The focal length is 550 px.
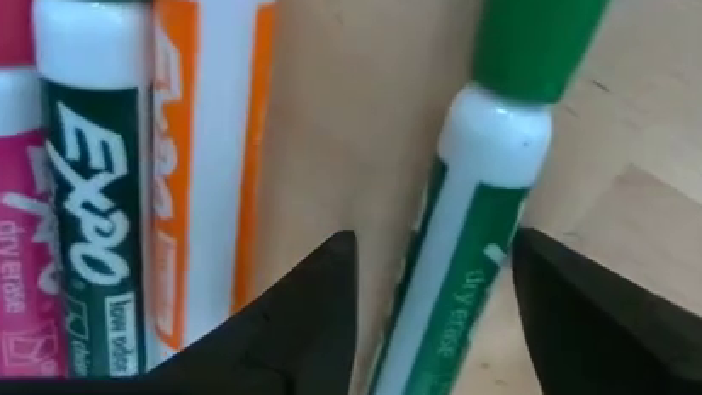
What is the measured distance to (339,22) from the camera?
0.292ft

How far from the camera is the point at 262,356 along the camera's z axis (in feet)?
0.211

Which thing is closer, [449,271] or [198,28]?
[198,28]

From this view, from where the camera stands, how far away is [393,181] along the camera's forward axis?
4.04 inches

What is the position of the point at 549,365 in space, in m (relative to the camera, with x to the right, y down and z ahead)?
(0.034, 0.029, 0.094)

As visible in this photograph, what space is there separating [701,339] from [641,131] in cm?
4.0

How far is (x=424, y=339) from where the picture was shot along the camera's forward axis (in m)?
0.106

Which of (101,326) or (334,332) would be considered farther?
(101,326)

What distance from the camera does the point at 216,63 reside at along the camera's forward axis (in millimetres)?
79

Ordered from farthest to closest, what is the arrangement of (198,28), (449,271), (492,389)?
(492,389)
(449,271)
(198,28)

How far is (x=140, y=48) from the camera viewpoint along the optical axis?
0.081 metres

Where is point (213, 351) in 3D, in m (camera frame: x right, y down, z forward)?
(-0.015, 0.017, 0.066)

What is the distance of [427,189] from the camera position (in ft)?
0.317

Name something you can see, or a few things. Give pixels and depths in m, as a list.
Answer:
- green-capped white marker (475,186): 0.088 m

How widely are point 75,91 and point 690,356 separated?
88 mm

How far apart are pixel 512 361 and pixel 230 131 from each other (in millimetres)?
80

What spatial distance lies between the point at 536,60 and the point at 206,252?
6.1 cm

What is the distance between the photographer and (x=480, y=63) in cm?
8.3
